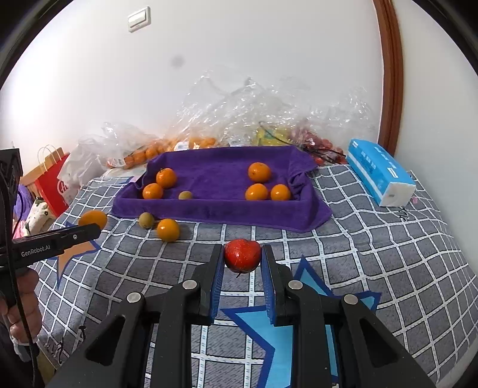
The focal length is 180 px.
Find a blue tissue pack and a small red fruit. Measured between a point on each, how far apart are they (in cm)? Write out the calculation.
Blue tissue pack: at (385, 179), depth ≈ 23.4 cm
Small red fruit: at (241, 252), depth ≈ 10.8 cm
Offset in the image plane ≈ 24.5 cm
Depth offset = 23.4 - 10.8 = 12.6 cm
Total distance = √(offset in the image plane² + depth offset²) = √(24.5² + 12.6²) = 27.6 cm
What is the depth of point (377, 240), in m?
0.20
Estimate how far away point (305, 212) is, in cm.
24.1
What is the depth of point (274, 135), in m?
0.43
